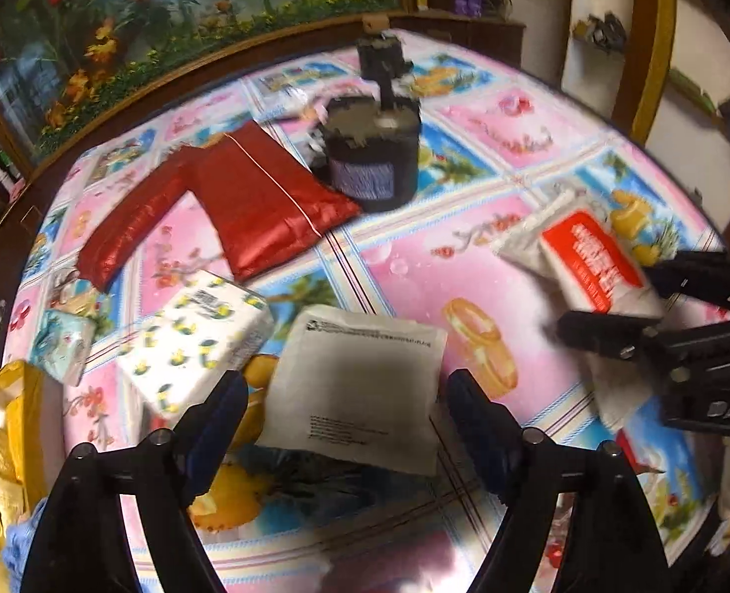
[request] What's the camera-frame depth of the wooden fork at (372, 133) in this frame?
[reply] I can't tell, because I don't see any wooden fork.
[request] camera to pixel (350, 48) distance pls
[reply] 44.6 centimeters or so.
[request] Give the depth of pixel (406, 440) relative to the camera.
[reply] Roughly 12.1 centimeters from the viewpoint.
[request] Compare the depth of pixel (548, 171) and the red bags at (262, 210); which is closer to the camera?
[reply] The red bags at (262, 210) are closer.
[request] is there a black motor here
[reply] yes
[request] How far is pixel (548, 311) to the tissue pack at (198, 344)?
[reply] Best guess: 17.7 centimeters.
